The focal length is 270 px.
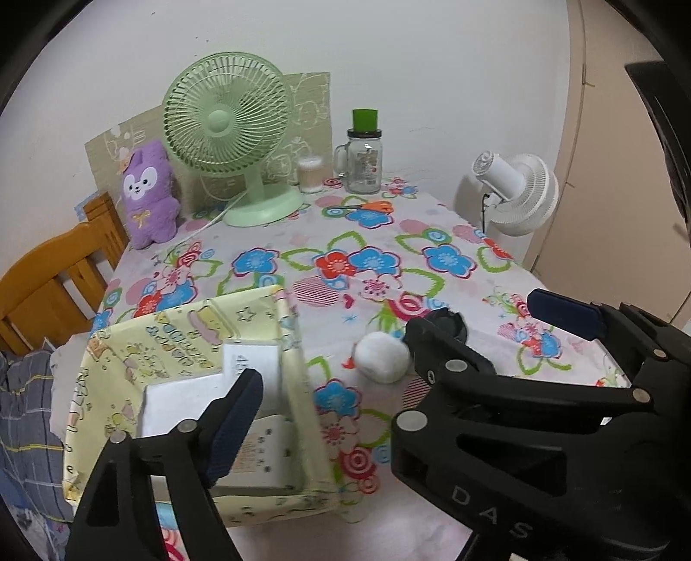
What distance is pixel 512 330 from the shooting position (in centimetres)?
27.5

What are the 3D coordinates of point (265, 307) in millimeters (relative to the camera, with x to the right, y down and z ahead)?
(-64, 4, 198)

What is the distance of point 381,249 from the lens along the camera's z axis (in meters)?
0.39

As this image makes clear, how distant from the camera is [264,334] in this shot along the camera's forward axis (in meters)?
0.21

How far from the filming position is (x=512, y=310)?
299mm

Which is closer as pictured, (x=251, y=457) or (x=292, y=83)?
(x=251, y=457)

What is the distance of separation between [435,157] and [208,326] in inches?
30.42

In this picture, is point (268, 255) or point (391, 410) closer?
point (391, 410)

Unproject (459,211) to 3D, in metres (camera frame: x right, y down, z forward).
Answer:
(0.404, -0.329, 0.869)

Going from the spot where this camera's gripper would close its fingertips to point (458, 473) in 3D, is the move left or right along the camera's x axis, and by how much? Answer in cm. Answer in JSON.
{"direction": "right", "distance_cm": 2.3}

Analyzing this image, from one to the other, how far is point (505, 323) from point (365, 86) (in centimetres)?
60.0

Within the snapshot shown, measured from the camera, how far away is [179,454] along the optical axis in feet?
0.18

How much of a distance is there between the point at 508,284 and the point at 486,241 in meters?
0.12

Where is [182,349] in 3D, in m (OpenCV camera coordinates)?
(-0.145, 0.042, 0.197)

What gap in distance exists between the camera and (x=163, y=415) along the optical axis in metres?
0.19

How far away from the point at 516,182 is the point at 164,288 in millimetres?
889

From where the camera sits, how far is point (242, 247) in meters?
0.41

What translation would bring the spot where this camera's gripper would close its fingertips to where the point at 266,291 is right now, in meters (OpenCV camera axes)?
(-0.061, -0.043, 0.062)

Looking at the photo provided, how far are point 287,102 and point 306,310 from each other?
12.14 inches

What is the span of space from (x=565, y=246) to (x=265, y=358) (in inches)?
53.26

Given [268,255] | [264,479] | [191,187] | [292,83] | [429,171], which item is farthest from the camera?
[429,171]

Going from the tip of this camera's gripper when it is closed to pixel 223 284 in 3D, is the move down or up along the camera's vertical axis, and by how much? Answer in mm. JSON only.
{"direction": "up", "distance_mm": 60}

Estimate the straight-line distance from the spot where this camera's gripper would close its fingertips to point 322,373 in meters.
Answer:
0.13

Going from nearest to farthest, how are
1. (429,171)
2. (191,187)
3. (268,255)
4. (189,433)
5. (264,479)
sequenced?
(189,433), (264,479), (268,255), (191,187), (429,171)

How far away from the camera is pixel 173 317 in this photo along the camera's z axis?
0.18 metres

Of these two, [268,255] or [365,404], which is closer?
[365,404]

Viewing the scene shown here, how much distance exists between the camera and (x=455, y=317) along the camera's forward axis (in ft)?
0.87
